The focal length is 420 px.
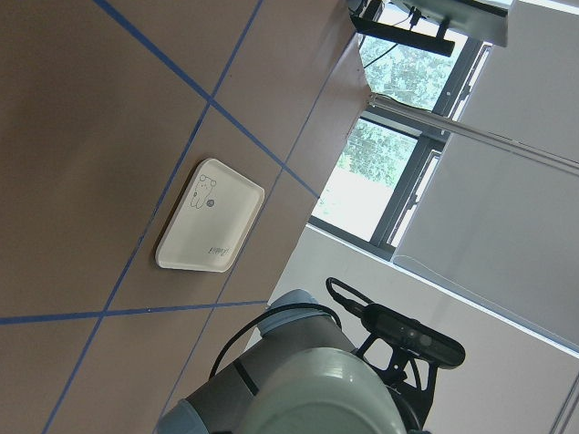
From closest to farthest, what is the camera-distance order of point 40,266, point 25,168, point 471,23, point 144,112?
point 25,168 → point 40,266 → point 144,112 → point 471,23

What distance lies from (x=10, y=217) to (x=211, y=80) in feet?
1.18

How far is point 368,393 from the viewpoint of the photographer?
0.569 ft

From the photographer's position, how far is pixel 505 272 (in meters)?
2.21

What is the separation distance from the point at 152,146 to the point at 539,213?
2157 millimetres

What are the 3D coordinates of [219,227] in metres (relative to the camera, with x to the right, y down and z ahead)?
(-0.152, 0.023, 0.915)

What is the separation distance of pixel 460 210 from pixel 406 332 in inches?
83.98

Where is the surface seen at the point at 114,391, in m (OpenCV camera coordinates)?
(-0.343, 0.343, 0.827)

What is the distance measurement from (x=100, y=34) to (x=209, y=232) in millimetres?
473

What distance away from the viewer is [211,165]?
0.78 m

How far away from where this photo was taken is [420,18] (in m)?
1.22

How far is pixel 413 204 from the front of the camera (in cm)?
254.9

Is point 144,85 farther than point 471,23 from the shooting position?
No

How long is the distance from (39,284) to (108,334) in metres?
0.21

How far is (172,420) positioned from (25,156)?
1.061 ft

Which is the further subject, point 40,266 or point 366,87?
point 366,87

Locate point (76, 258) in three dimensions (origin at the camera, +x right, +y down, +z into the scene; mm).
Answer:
(-300, 58, 594)

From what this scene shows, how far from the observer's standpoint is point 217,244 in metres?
0.94

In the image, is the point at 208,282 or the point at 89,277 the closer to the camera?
the point at 89,277

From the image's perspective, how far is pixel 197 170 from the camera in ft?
2.47

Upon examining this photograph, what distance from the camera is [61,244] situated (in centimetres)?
56.1

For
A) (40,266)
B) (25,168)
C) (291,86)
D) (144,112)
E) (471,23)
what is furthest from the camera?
(471,23)

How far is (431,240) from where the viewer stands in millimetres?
2360
